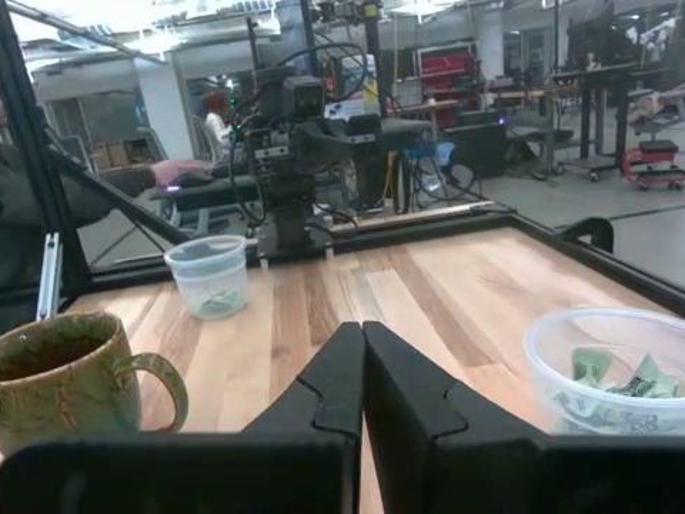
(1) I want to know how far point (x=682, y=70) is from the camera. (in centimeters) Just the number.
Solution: 434.2
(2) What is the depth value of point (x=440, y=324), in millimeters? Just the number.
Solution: 503
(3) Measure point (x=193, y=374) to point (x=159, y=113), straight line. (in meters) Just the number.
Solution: 4.360
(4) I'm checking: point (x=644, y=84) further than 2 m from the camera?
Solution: Yes
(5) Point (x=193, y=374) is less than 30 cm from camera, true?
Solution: No
